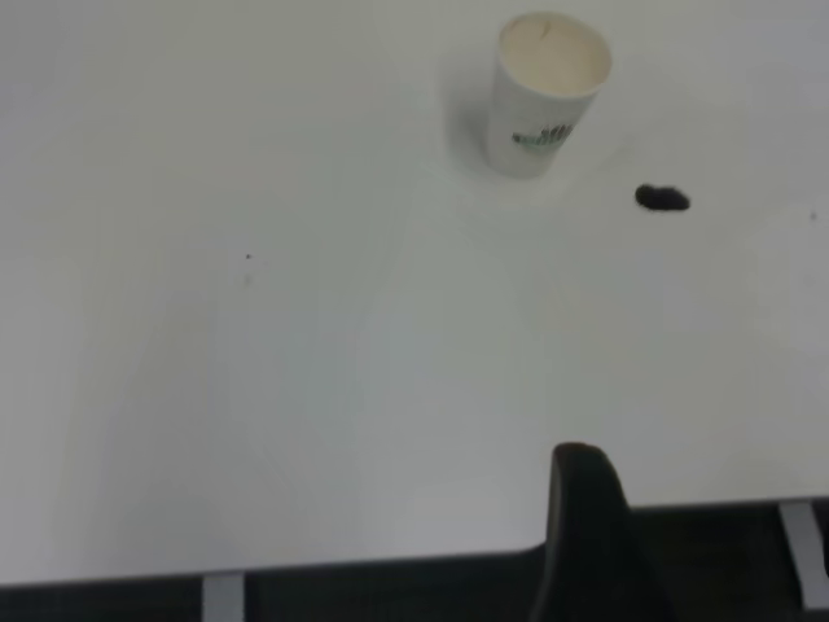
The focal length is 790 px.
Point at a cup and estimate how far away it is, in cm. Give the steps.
Position in the image: (553, 58)
Endpoints: (493, 89), (591, 102)
Span in the image = √((591 - 493)² + (102 - 89)²) = 99 px
Physical span ≈ 7.3 cm
Distance from the camera = focal length × physical span / span in the image = 790 × 7.3 / 99 = 58.3 cm
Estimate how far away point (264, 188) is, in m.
0.630
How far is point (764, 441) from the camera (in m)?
0.582
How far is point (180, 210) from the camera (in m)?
0.612
